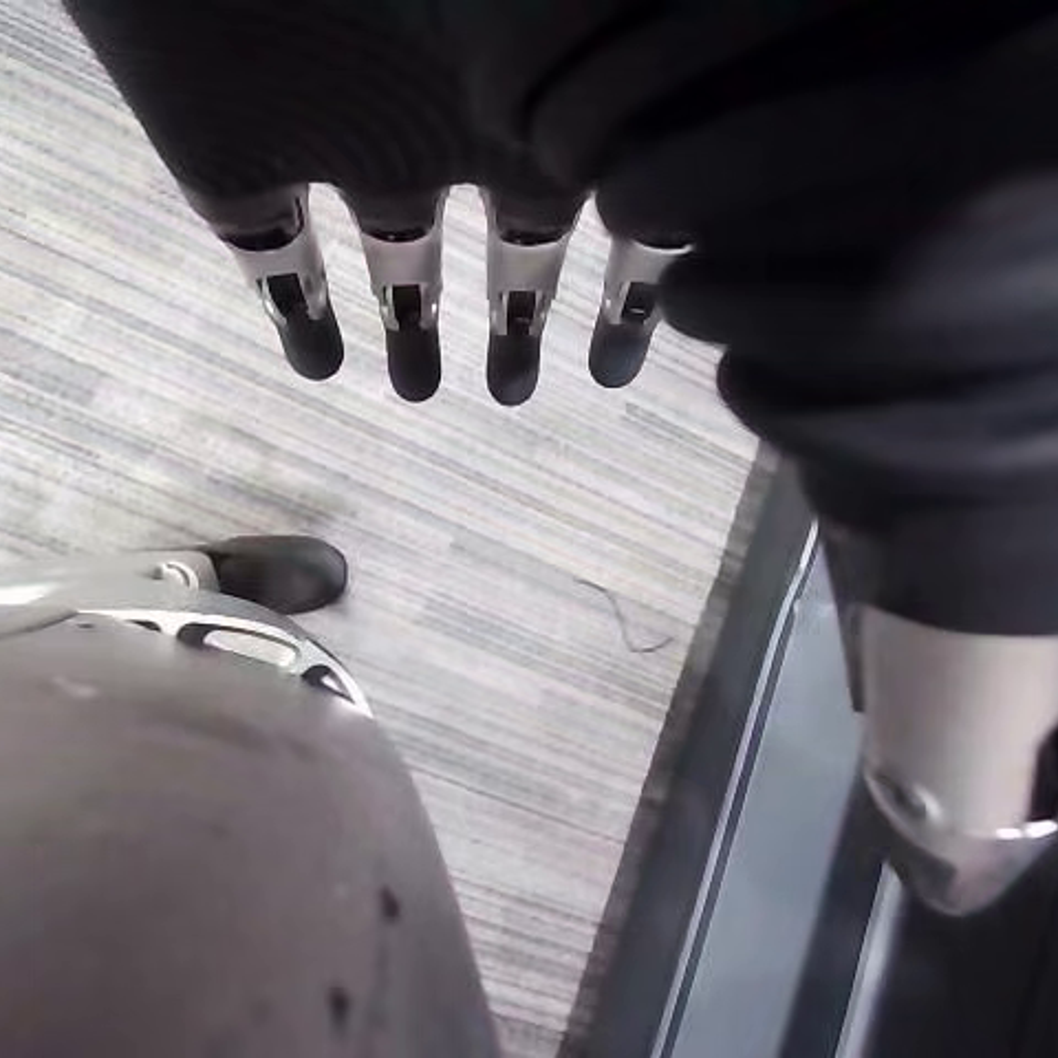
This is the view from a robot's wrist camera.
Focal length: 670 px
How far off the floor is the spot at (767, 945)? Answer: It's 0.137 m up.
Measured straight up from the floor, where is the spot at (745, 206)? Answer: Its height is 0.531 m.
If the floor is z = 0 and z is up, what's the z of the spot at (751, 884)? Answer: It's 0.136 m up.
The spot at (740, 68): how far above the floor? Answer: Its height is 0.538 m.
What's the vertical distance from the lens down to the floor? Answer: It's 0.579 m up.
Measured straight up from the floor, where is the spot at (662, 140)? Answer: It's 0.530 m up.
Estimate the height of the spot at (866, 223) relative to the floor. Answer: Its height is 0.538 m.
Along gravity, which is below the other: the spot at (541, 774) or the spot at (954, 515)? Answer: It's the spot at (541, 774).
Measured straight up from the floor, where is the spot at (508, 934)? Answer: Its height is 0.000 m.
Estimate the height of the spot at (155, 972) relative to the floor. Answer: Its height is 0.490 m.
